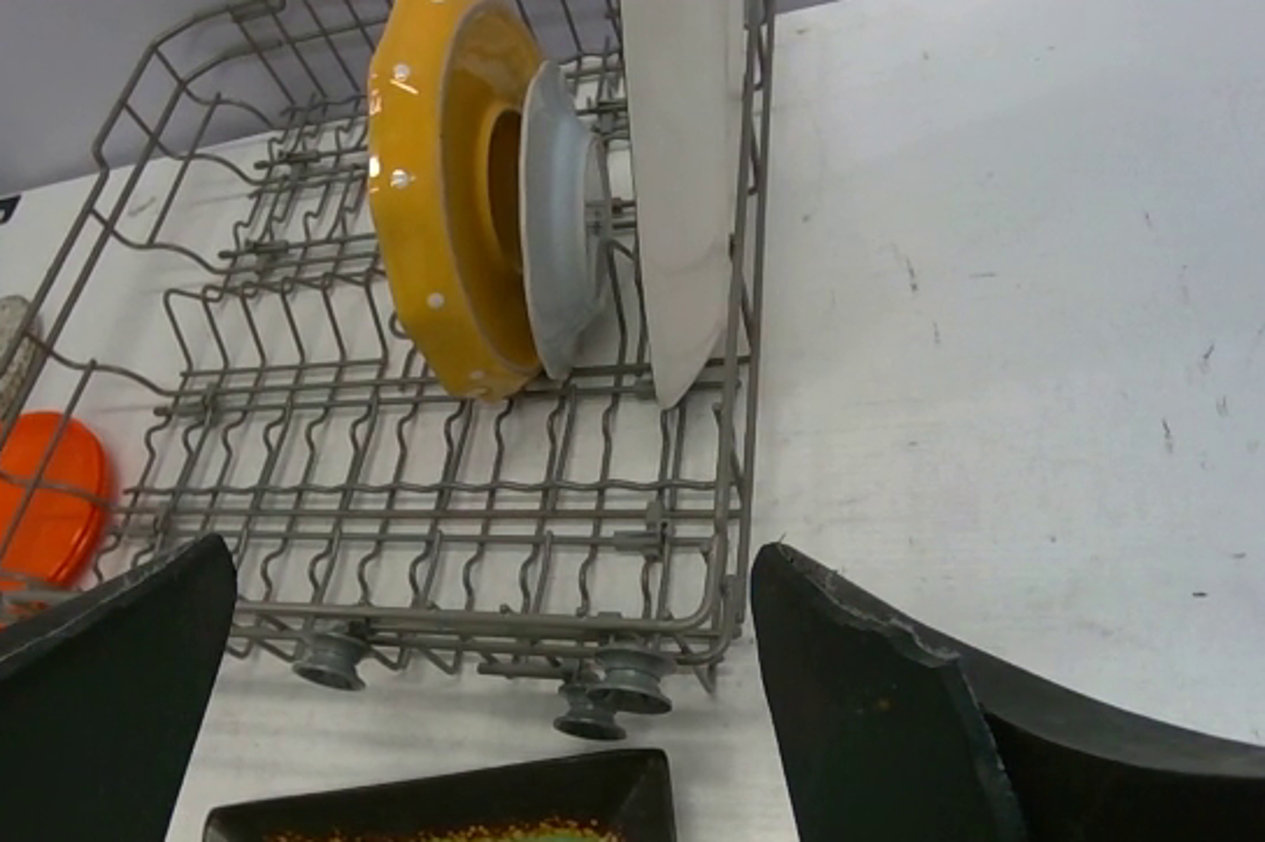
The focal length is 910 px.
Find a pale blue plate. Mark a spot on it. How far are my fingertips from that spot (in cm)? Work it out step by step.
Where the fingertips would meet: pixel (490, 566), depth: about 14.9 cm
Pale blue plate: pixel (563, 208), depth: about 38.9 cm
Ahead = object depth - fingertip depth = 38.9 - 14.9 = 24.0 cm
Right of the fingertips: about 2.1 cm
Down from the fingertips: about -12.6 cm
Total distance = sqrt(ahead^2 + right^2 + down^2) = sqrt(24.0^2 + 2.1^2 + (-12.6)^2) = 27.2 cm
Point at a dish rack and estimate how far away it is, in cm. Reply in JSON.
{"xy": [459, 475], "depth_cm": 47.8}
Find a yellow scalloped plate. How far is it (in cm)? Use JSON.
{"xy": [447, 184], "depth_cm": 35.6}
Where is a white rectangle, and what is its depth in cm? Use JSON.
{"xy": [687, 126], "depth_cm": 31.9}
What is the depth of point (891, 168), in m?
0.49
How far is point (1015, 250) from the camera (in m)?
0.44
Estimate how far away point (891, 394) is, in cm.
42.2
